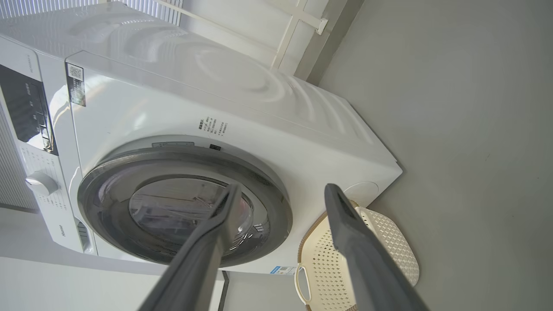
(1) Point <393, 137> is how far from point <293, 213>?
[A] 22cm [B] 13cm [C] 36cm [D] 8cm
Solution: [C] 36cm
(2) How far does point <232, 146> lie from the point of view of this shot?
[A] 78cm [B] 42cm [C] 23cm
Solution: [B] 42cm
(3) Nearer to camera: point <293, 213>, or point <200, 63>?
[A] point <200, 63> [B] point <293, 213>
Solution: [A] point <200, 63>
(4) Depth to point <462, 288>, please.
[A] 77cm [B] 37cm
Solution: [B] 37cm
